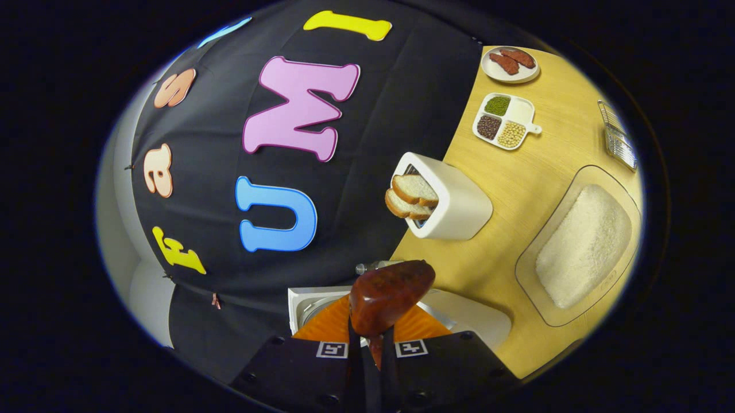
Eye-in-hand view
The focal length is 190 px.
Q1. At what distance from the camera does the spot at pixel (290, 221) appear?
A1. 23.7 inches

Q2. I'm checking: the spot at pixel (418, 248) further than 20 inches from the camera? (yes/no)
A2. yes

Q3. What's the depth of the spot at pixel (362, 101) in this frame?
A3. 17.8 inches

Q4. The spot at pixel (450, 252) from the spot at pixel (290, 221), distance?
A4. 20.7 inches

